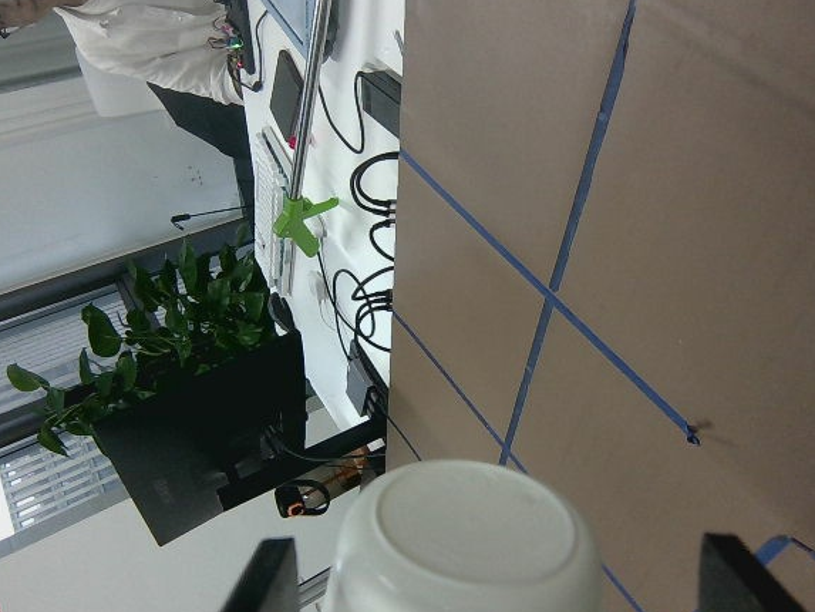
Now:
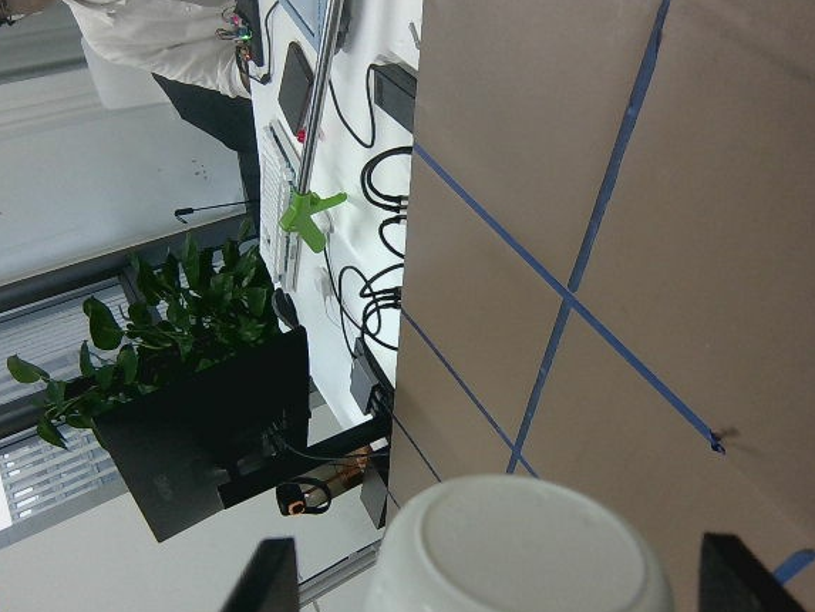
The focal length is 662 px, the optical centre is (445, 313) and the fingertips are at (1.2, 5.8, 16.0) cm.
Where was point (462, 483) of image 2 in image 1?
[419, 468]
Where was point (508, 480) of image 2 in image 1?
[463, 464]
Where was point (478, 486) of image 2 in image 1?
[433, 470]
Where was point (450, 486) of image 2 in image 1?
[406, 471]
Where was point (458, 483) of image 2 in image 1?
[414, 468]
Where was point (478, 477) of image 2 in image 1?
[433, 464]
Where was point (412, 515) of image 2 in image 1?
[369, 497]
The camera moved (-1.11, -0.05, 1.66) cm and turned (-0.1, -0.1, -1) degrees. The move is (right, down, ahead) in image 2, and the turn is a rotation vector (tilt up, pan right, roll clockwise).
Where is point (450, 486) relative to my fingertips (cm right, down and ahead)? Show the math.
In image 1: (406, 471)
Lens distortion: small
With the camera's turn undone = (406, 471) rotated by (0.1, 0.1, 1) degrees = (404, 469)
Disparity in x = 404 - 450 = -46 px
Pixels from centre = 404 - 445 = -41 px
Depth = (focal length × move right - pixels from centre × move ahead) / disparity = (662 × (-1.11) - (-41) × 1.66) / (-46) = (-734.82 - (-68.06)) / (-46) = -666.76 / (-46) = 14.5 cm
Right of the camera = (x - centre x) × depth / focal length = (450 - 445) × 14.5 / 662 = 0.1 cm
Down from the camera = (y - centre y) × depth / focal length = (486 - 313) × 14.5 / 662 = 3.8 cm
From the fingertips = (right, down, depth) - fingertips = (0.1, 3.8, 14.5) - (1.2, 5.8, 16.0) = (-1.1, -2.0, -1.5) cm
If I closed now, would that point be between the fingertips? no
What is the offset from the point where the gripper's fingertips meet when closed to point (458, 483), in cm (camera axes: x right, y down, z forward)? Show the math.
In image 1: (414, 468)
Lens distortion: small
With the camera's turn undone = (414, 468) rotated by (0.1, 0.1, 1) degrees = (412, 466)
Disparity in x = 412 - 458 = -46 px
Pixels from centre = 412 - 445 = -33 px
Depth = (focal length × move right - pixels from centre × move ahead) / disparity = (662 × (-1.11) - (-33) × 1.66) / (-46) = (-734.82 - (-54.78)) / (-46) = -680.04 / (-46) = 14.8 cm
Right of the camera = (x - centre x) × depth / focal length = (458 - 445) × 14.8 / 662 = 0.3 cm
Down from the camera = (y - centre y) × depth / focal length = (483 - 313) × 14.8 / 662 = 3.8 cm
From the fingertips = (right, down, depth) - fingertips = (0.3, 3.8, 14.8) - (1.2, 5.8, 16.0) = (-0.9, -2.0, -1.2) cm
If I closed now, would that point be between the fingertips? no
